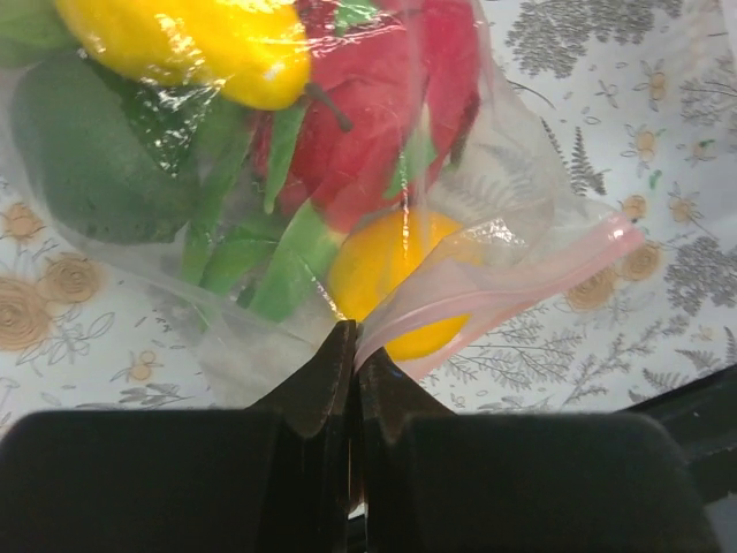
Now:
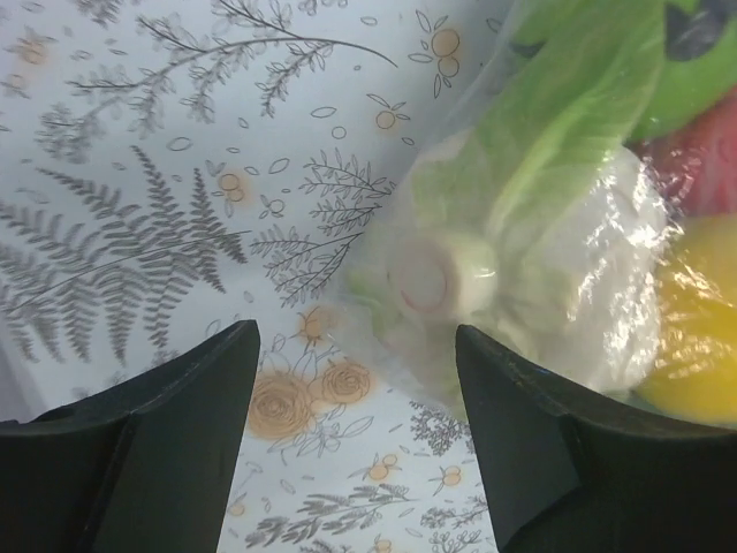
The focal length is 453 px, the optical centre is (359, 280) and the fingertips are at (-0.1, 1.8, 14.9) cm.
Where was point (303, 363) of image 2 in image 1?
[21, 265]
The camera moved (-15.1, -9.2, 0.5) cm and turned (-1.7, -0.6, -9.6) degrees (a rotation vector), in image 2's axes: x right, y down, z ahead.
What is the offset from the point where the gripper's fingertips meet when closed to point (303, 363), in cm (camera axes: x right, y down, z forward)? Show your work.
Same point in image 1: (21, 265)
Lens distortion: small
With the camera's turn undone = (21, 265) rotated by (1.7, 0.6, 9.6) degrees = (36, 196)
Disparity in x = 36 - 303 = -267 px
Pixels from centre = 36 - 359 = -323 px
Depth = (focal length * move right - pixels from centre * move ahead) / disparity = (453 * (-15.1) - (-323) * 0.5) / (-267) = (-6840.3 - (-161.5)) / (-267) = -6678.8 / (-267) = 25.0 cm
Right of the camera = (x - centre x) * depth / focal length = (303 - 359) * 25.0 / 453 = -3.1 cm
Down from the camera = (y - centre y) * depth / focal length = (363 - 280) * 25.0 / 453 = 4.6 cm
Offset = (right, down, depth) - fingertips = (-3.1, 4.6, 25.0) - (-0.1, 1.8, 14.9) = (-3.0, 2.8, 10.1) cm
Would the fingertips close on that exact spot? no
